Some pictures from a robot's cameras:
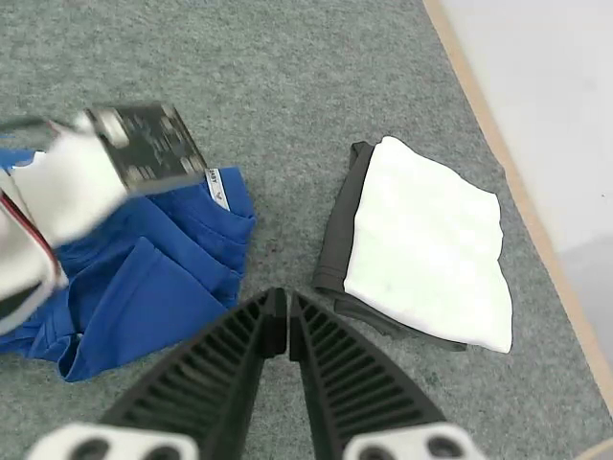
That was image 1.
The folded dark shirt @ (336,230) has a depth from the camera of 14.7 in.
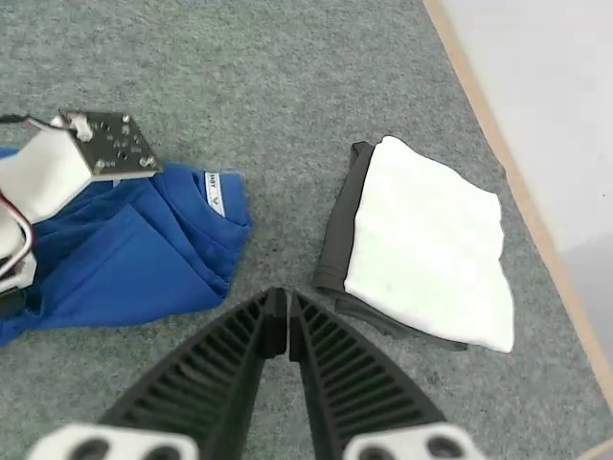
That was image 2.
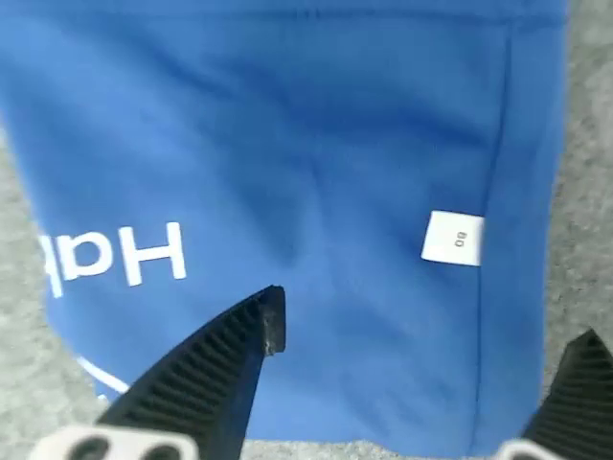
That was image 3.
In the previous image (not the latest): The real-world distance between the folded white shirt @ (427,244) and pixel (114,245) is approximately 9.7 in.
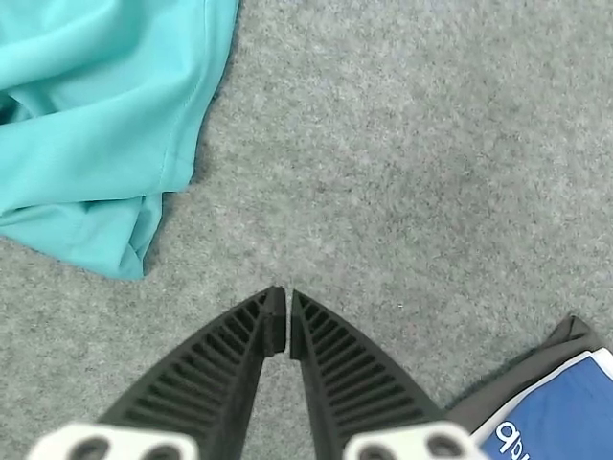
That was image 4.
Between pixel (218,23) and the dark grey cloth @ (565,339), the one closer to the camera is pixel (218,23).
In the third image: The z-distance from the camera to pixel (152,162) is 5.7 in.
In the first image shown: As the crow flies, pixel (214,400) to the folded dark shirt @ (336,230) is 11.5 in.
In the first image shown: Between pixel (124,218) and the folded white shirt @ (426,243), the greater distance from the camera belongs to the folded white shirt @ (426,243).
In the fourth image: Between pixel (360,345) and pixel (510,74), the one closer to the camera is pixel (360,345).
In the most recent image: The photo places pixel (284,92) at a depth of 11.1 in.
